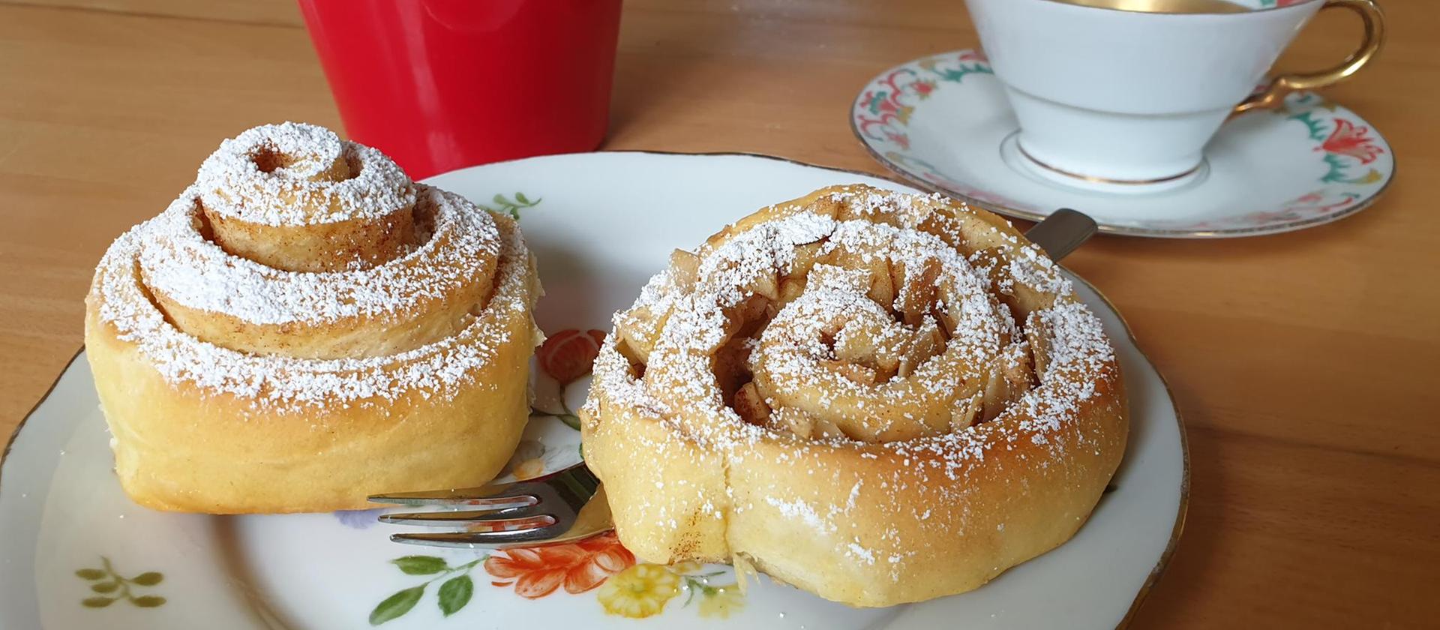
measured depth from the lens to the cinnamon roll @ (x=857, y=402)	20.6 cm
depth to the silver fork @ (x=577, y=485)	23.7 cm
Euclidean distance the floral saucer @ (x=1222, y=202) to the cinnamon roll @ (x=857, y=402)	16.1 cm
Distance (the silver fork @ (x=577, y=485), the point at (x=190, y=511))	6.7 cm
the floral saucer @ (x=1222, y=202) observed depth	32.4 cm
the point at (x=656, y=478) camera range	20.9 cm
